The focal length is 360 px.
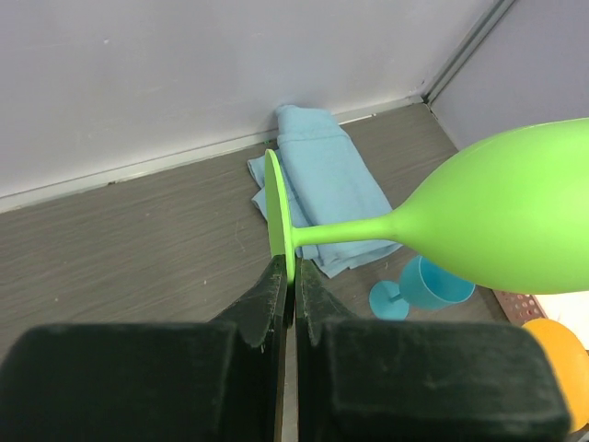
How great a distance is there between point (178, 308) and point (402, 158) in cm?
53.9

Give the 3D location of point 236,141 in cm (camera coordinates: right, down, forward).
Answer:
(-11.3, -15.6, 69.4)

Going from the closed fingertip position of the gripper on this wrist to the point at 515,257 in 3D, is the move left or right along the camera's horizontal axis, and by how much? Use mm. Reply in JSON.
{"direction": "right", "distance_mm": 88}

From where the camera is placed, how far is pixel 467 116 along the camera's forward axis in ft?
2.77

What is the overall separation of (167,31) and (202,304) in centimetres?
37.2

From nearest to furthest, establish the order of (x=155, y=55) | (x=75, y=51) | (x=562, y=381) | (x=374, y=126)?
(x=562, y=381)
(x=75, y=51)
(x=155, y=55)
(x=374, y=126)

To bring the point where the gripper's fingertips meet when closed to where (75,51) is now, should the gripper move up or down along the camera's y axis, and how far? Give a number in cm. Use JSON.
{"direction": "up", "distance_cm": 21.2}

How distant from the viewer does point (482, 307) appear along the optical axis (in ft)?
2.18

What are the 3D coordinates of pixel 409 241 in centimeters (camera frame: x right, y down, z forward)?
(5.0, 0.8, 15.5)

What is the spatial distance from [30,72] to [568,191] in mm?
507

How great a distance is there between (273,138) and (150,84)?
278 millimetres

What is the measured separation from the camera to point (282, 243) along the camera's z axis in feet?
0.46

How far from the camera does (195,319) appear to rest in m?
0.53

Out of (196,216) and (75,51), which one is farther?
(196,216)

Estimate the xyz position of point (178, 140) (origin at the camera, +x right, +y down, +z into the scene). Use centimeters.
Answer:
(-20.4, -14.4, 63.0)

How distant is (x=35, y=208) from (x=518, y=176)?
0.62 m

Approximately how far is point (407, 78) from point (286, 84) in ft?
1.09

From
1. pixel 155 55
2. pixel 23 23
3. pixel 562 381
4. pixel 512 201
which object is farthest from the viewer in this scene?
pixel 155 55

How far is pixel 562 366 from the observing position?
0.848 feet

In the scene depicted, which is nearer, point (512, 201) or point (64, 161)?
point (512, 201)

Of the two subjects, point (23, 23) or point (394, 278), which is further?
point (394, 278)

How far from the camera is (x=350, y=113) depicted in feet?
2.62

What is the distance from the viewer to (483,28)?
2.392 feet

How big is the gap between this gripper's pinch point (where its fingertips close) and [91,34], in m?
0.40

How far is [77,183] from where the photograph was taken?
1.903 ft

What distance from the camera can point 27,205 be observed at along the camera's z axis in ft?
1.77

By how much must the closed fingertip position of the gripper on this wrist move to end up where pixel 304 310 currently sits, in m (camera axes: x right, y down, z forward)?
(0.005, 0.005, -0.060)
